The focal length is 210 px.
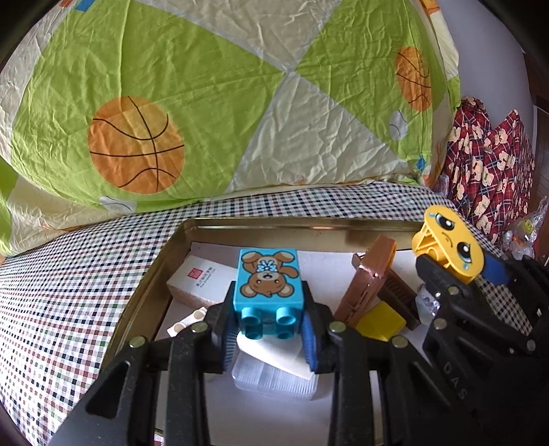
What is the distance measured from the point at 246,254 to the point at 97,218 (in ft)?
1.225

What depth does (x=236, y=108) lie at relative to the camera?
10.16 inches

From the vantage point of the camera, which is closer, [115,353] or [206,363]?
[206,363]

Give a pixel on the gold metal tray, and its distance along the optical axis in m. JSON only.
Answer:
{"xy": [295, 224], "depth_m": 0.214}

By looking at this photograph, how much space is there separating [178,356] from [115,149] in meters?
0.307

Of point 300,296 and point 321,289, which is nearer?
point 300,296

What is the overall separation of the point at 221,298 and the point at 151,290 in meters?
0.061

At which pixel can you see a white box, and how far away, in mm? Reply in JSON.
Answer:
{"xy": [201, 280], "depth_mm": 170}

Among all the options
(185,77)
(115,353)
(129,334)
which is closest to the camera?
(115,353)

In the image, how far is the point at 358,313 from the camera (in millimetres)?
127

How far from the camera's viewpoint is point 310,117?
0.962ft

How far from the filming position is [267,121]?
28.2cm

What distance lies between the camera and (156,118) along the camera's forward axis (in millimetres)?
230

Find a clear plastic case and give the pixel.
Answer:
(275, 376)

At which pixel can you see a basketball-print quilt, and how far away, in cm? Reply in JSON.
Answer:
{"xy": [206, 103], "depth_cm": 24.2}

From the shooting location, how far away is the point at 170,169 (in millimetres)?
277

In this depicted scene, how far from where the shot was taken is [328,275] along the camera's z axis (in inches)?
8.08

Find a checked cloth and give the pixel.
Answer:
(69, 274)

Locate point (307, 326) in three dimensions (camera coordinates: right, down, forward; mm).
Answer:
(17, 41, 86)

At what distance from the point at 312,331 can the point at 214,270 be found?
12.1cm

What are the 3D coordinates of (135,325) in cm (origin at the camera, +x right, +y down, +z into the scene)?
(-9.9, 6.8, 12.3)

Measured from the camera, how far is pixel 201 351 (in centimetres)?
6.8
